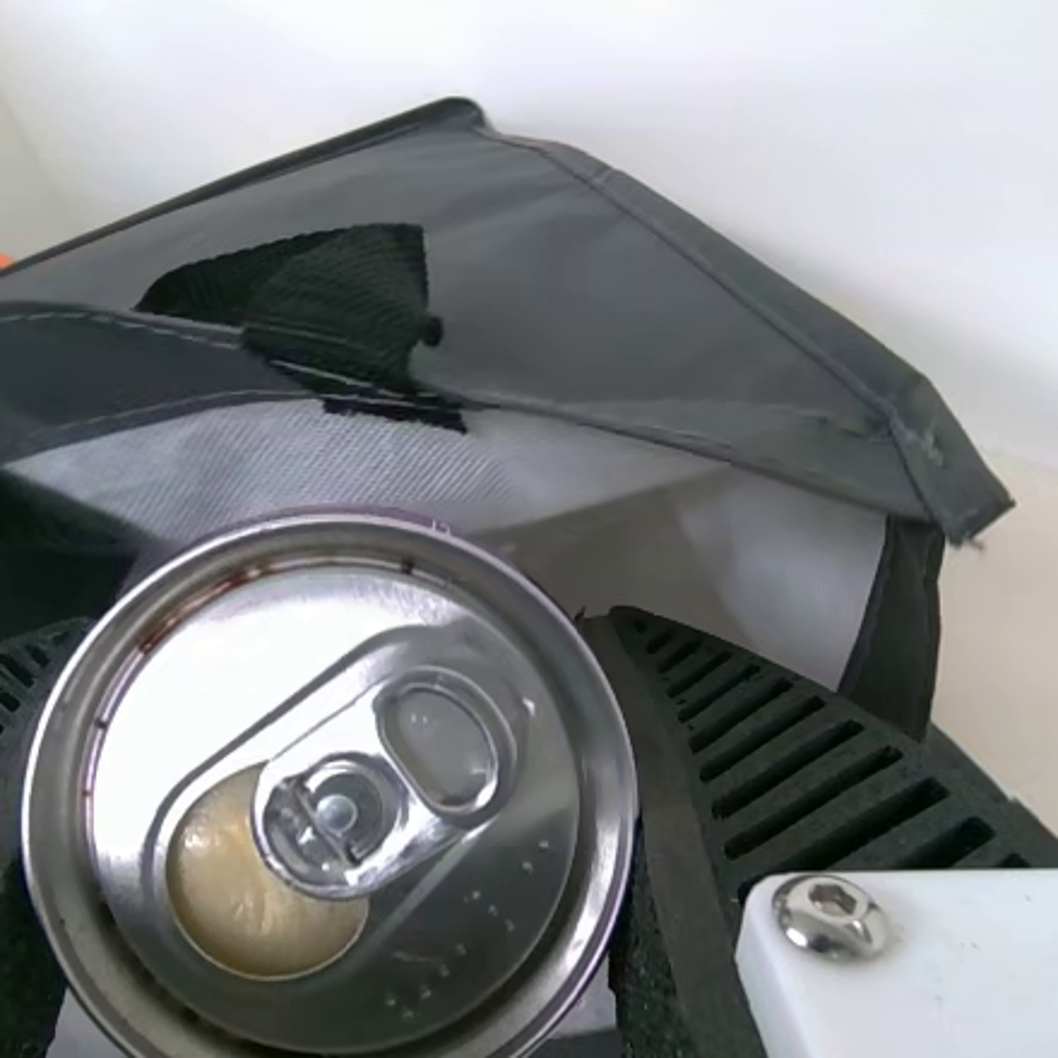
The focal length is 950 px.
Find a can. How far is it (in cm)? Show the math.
Pixel: (330, 804)
Edges: (25, 819), (633, 819)
Size in pixels = 633 - 25 = 608 px
True size ≈ 5.3 cm
Depth = focal length × true size / size in pixels = 950 × 5.3 / 608 = 8.3 cm
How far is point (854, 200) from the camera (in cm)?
35.4
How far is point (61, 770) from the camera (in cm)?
8.4
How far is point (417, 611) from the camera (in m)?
0.086
